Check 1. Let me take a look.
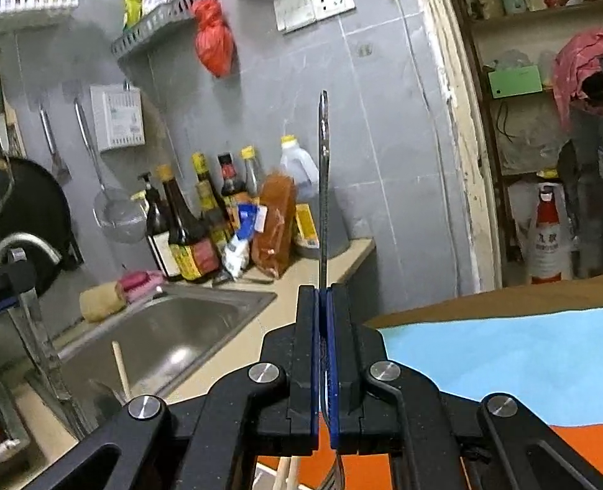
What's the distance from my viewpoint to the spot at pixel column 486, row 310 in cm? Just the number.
42.4
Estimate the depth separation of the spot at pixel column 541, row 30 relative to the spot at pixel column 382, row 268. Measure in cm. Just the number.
54.8
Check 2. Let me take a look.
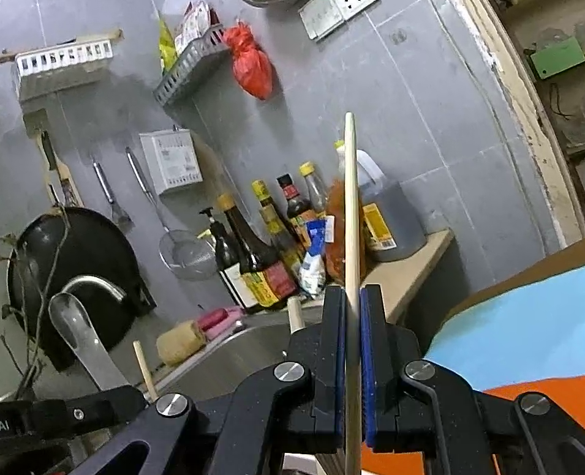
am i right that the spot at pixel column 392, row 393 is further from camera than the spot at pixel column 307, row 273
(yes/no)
No.
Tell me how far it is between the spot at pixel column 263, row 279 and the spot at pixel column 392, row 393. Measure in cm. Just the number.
69.7
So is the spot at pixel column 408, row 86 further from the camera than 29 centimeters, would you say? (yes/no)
Yes.
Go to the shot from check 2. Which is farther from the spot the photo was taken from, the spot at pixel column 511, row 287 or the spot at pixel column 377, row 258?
spot at pixel column 377, row 258
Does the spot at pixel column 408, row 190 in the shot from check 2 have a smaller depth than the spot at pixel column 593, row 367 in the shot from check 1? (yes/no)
No.
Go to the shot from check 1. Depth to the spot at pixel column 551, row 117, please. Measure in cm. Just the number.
150.0
